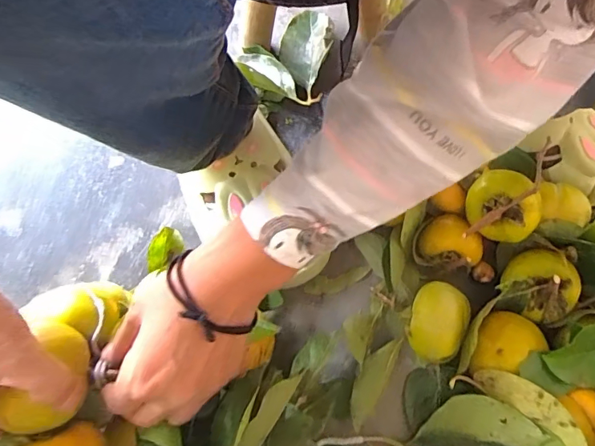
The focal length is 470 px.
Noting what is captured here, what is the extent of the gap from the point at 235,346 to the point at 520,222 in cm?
27.0

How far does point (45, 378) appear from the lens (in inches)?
11.29

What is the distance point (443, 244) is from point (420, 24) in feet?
0.85

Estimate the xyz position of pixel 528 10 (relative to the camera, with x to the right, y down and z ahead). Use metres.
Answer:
(0.107, -0.099, 0.204)

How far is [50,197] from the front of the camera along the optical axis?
53.7cm

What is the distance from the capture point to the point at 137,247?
0.51 metres

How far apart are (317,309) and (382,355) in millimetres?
79

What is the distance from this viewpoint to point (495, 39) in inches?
8.44

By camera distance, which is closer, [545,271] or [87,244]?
[545,271]

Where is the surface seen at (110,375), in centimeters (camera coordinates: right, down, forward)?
(-13.2, 10.7, 35.9)

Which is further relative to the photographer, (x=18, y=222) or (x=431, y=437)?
(x=18, y=222)

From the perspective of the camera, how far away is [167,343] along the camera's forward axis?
0.944 feet

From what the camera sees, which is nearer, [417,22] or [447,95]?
[447,95]

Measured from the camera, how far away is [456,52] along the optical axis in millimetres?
216

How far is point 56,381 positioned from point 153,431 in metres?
0.08

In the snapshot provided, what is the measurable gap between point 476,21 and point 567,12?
1.57 inches

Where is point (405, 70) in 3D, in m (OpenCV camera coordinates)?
(0.056, -0.079, 0.234)

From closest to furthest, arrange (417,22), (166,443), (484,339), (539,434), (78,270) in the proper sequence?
(417,22)
(166,443)
(539,434)
(484,339)
(78,270)

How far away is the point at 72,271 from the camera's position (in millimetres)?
505

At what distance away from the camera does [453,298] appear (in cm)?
41.6

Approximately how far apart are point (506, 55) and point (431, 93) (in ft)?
0.12

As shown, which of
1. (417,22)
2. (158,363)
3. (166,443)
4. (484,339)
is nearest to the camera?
(417,22)

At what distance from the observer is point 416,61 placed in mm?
230
